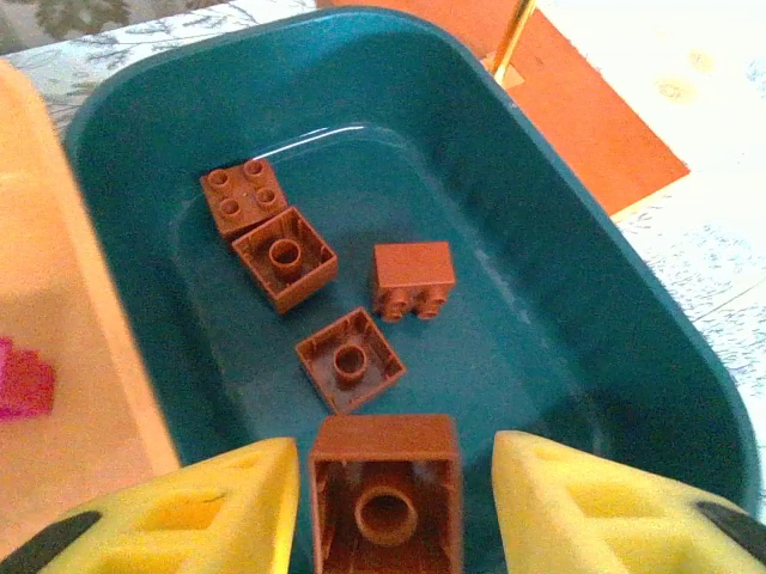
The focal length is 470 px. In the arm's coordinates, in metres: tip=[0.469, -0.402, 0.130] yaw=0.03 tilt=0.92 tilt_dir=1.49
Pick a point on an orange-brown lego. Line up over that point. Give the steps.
Orange-brown lego: pixel (350, 361)
Spot straight below the gripper: (396, 458)
Gap right in the picture: about -0.007 m
Gap up in the picture: about 0.046 m
Picture right, in the arm's axes = (cos(yaw), sin(yaw)) = (cos(0.03), sin(0.03)) = (1.000, 0.030)
Picture up, in the arm's axes = (-sin(yaw), cos(yaw)) = (-0.030, 1.000)
Move = gap right * picture right + gap up * picture up = -0.007 * (1.000, 0.030) + 0.046 * (-0.030, 1.000) = (-0.008, 0.046) m
New position = tip + move = (0.469, -0.402) + (-0.008, 0.046) = (0.461, -0.356) m
Length of the move = sqrt((-0.008)^2 + 0.046^2) = 0.047 m
Lined up to begin with (within 0.02 m)? 0.047 >= 0.02, so no
